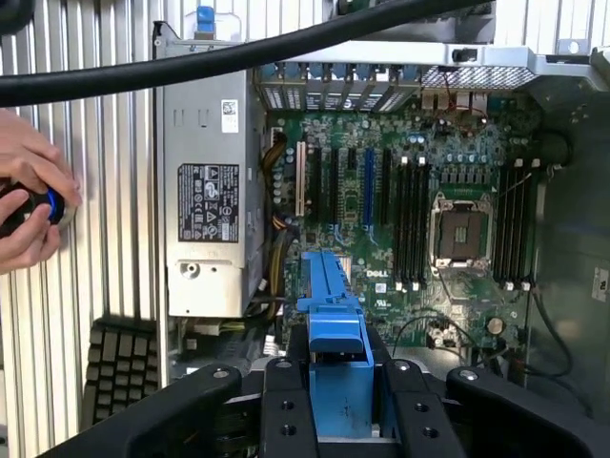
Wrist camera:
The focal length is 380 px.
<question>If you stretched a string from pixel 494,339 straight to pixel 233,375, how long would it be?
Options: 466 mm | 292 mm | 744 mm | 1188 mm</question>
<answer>466 mm</answer>
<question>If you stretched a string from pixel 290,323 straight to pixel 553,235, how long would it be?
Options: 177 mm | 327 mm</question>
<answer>327 mm</answer>
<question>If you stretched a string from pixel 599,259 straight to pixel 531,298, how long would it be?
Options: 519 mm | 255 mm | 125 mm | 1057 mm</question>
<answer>125 mm</answer>
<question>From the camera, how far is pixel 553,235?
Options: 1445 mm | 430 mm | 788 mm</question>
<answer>430 mm</answer>
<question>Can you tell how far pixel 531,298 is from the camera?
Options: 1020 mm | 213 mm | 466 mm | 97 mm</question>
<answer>466 mm</answer>
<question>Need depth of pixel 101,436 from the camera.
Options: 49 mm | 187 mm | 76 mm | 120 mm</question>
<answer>76 mm</answer>
